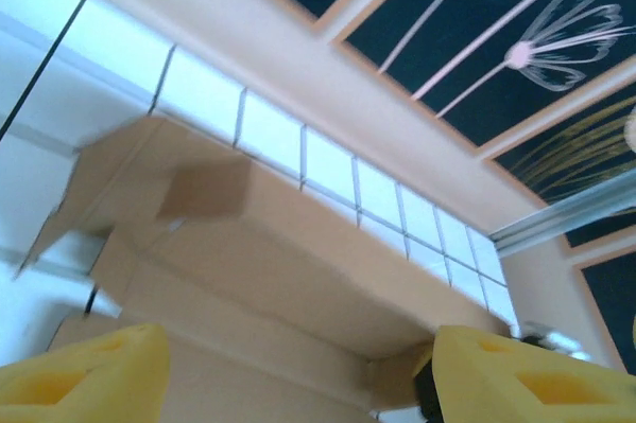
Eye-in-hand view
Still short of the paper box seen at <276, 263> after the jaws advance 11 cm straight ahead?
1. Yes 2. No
1.
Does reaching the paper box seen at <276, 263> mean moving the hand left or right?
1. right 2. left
2.
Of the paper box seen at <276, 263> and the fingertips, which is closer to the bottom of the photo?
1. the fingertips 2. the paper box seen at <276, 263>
1.
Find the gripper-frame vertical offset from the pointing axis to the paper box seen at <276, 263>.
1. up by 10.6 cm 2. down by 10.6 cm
2.
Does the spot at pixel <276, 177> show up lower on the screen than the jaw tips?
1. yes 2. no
2.
